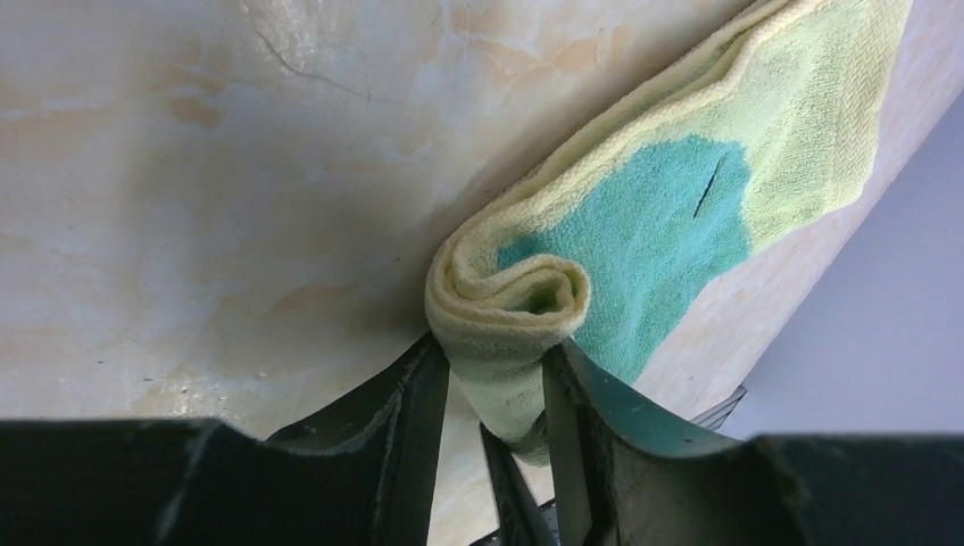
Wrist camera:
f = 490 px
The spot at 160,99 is 0 cm above the table.
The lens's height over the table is 9 cm.
